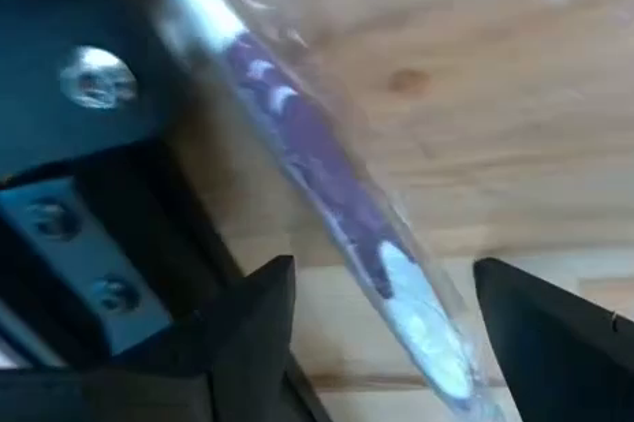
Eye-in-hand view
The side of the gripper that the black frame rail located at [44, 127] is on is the left.
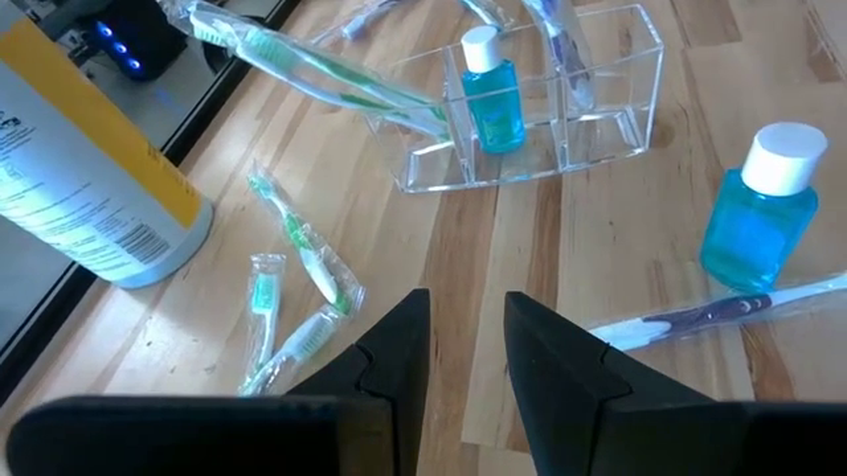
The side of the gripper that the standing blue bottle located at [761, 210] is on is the right.
